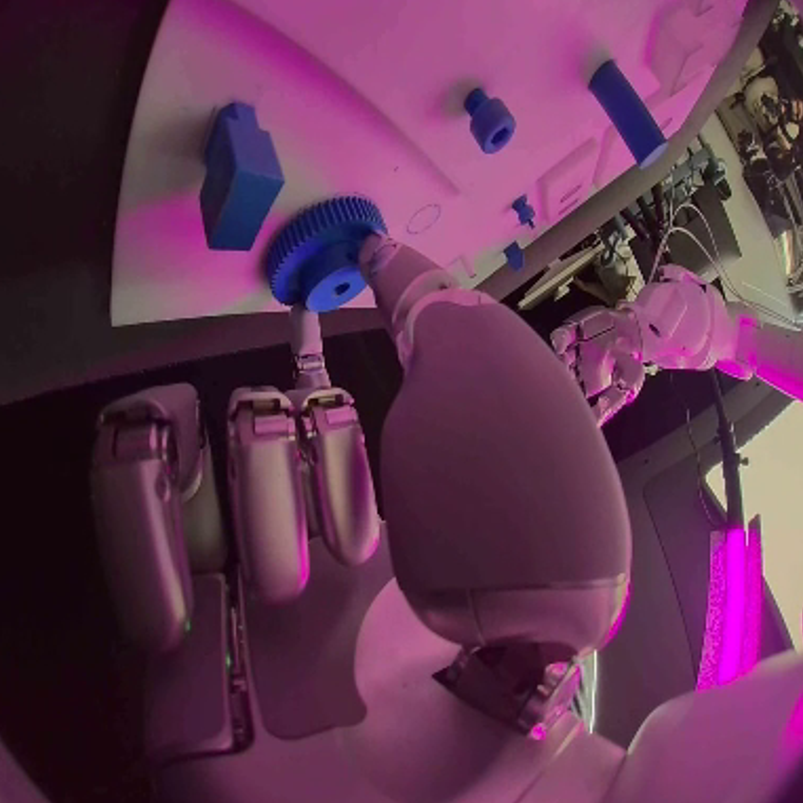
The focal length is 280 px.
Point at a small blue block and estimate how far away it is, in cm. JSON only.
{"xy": [243, 180], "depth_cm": 5.2}
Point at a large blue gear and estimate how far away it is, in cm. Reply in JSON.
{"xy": [315, 264], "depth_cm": 11.6}
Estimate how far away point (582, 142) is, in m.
0.152
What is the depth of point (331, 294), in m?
0.129
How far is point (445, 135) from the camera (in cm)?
8.8
